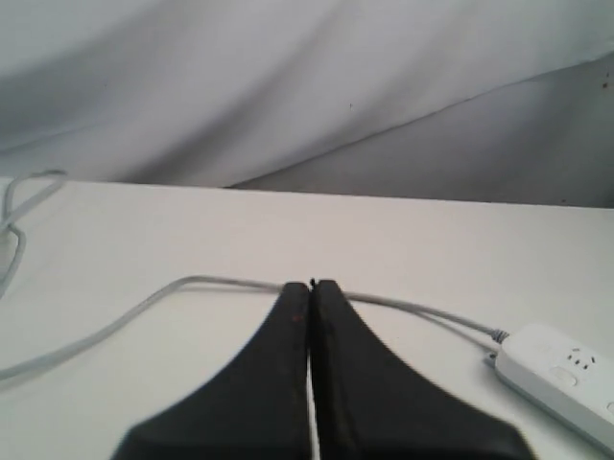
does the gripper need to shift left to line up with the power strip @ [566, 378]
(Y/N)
N

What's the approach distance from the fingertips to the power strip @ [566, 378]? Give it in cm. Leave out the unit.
19.4

